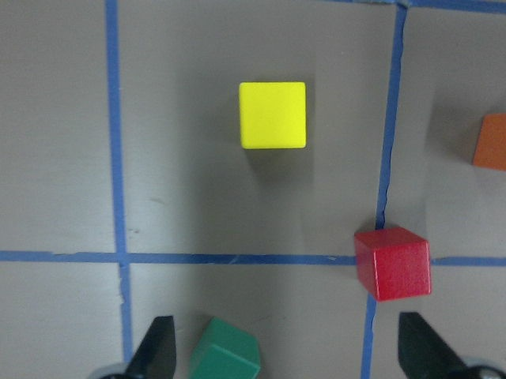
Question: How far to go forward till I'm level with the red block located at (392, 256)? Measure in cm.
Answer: 16.8

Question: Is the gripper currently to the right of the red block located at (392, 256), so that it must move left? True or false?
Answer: false

